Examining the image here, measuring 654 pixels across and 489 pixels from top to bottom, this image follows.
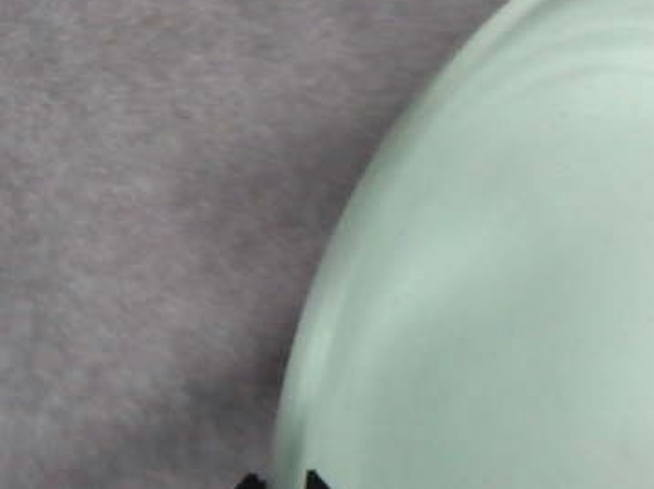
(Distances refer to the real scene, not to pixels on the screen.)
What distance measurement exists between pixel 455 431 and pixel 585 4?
79mm

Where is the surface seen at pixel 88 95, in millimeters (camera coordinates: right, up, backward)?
(-56, 35, -194)

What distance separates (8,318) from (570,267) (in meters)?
0.126

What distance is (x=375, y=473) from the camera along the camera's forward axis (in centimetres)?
14.3

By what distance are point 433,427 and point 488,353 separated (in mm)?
18

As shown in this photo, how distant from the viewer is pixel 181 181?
200 mm

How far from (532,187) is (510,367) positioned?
35 millimetres

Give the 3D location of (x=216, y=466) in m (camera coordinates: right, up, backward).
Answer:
(-0.028, -0.057, -0.206)

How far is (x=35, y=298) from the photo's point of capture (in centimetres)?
19.2

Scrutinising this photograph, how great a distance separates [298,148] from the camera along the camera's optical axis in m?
0.209

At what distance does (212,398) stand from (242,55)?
0.279ft

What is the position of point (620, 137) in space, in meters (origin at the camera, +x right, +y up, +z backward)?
(0.056, 0.020, -0.164)

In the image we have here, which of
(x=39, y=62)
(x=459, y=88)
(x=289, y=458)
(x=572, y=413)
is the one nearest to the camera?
(x=289, y=458)

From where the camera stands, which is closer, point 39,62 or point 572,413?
point 572,413

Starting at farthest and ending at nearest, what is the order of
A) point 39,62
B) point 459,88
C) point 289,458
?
point 39,62
point 459,88
point 289,458

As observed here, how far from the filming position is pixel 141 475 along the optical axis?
0.201 metres

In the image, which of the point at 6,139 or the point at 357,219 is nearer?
the point at 357,219

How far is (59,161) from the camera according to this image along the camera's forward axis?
193 millimetres

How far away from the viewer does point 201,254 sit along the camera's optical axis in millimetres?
202

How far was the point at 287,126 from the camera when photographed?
0.208 meters

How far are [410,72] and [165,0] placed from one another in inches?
2.51

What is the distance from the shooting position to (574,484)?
17.1cm

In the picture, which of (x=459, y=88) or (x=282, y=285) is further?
(x=282, y=285)
